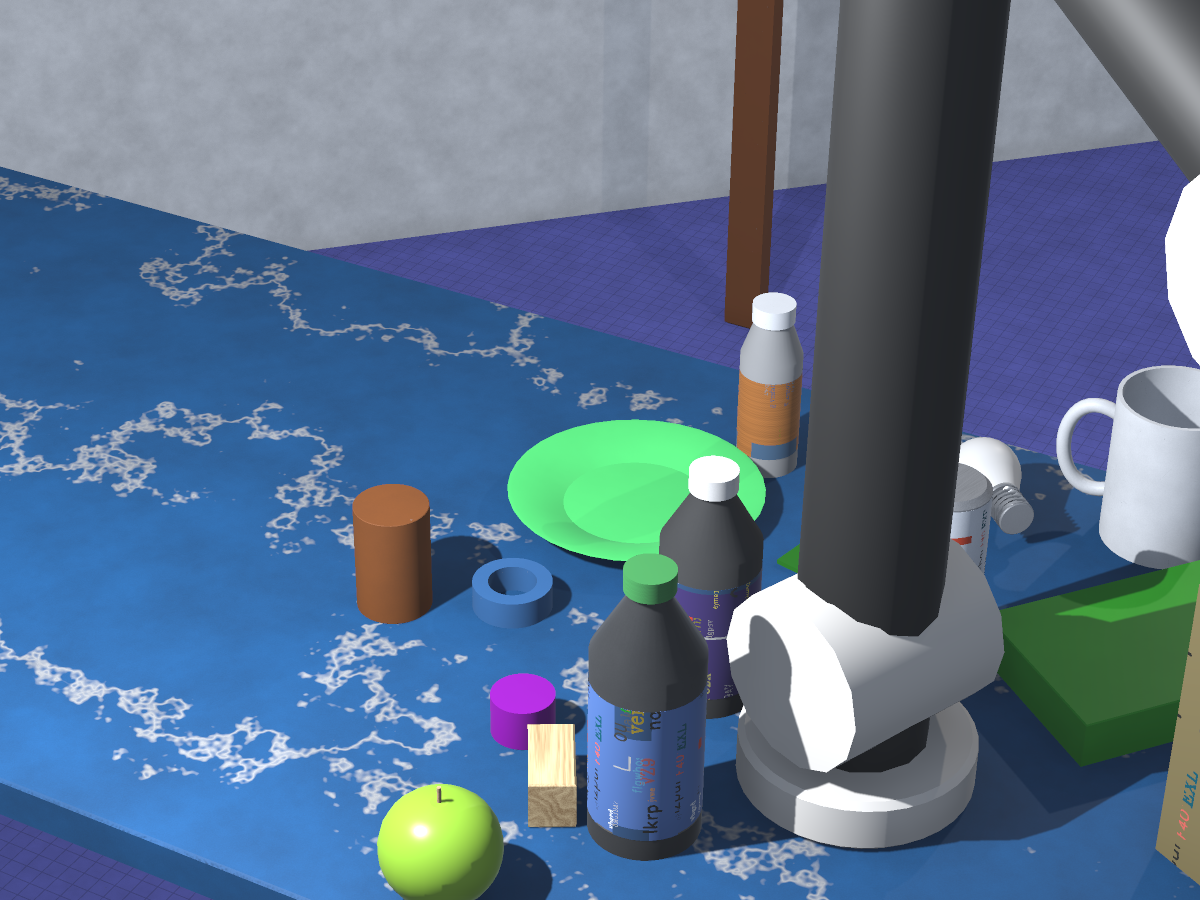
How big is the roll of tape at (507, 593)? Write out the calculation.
True size: about 5.2 cm
Edges: (472, 593), (552, 593)
Size in pixels = 552 - 472 = 80 px
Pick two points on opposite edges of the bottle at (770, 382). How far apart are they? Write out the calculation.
True size: about 13.4 cm
Edges: (765, 477), (775, 293)
Size in pixels = sqrt((775 - 765)^2 + (477 - 293)^2) = 184 px
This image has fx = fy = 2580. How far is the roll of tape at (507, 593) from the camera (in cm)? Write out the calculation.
Depth = focal length * true size / size in pixels = 2580 * 5.2 / 80 = 167.7 cm
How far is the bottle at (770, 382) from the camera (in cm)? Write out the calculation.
Depth = focal length * true size / size in pixels = 2580 * 13.4 / 184 = 187.9 cm
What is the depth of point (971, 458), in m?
1.752
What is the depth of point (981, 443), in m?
1.758
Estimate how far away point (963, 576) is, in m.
1.470
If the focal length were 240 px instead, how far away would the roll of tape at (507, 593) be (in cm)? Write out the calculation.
Depth = focal length * true size / size in pixels = 240 * 5.2 / 80 = 15.6 cm
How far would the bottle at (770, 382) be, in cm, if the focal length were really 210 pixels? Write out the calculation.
Depth = focal length * true size / size in pixels = 210 * 13.4 / 184 = 15.3 cm
